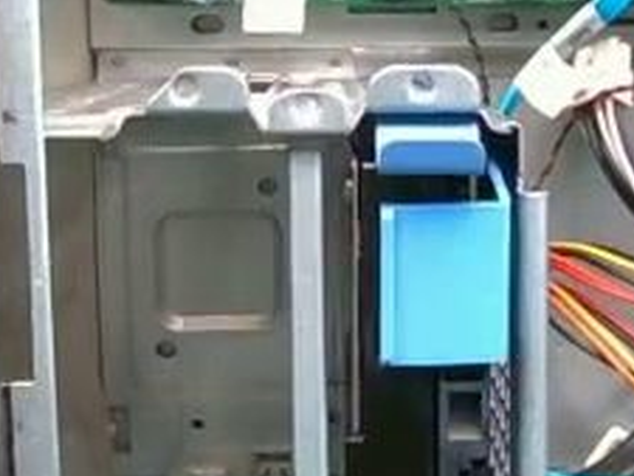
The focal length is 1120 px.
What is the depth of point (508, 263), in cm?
17.9
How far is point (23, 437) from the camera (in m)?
0.163
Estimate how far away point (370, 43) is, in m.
0.318
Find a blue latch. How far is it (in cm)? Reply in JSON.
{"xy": [443, 249], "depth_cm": 17.7}
